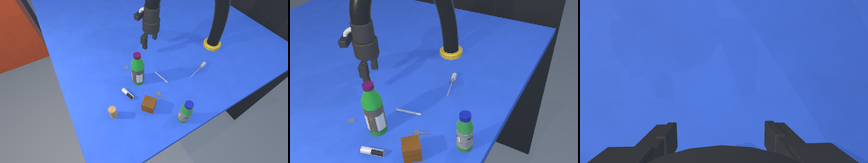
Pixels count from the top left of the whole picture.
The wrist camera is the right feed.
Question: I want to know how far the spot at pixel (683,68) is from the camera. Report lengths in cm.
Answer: 17.7

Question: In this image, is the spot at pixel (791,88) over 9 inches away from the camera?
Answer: no

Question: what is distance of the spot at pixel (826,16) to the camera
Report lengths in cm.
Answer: 18.2

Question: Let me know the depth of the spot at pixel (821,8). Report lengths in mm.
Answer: 181

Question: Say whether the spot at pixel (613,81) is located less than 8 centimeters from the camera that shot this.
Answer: no

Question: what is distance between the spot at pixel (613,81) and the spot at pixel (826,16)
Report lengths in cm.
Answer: 24.0

